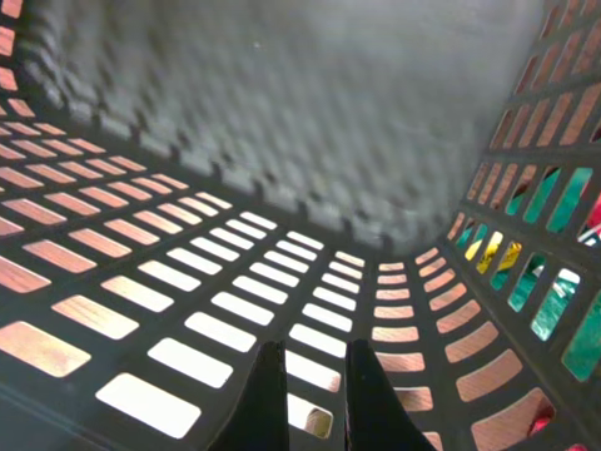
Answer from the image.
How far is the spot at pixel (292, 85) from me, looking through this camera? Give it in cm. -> 29.9
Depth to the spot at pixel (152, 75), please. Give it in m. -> 0.322
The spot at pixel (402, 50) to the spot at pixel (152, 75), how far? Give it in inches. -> 7.5
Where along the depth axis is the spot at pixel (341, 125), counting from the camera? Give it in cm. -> 29.4
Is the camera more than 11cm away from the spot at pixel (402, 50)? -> yes
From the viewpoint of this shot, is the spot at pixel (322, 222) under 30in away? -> yes
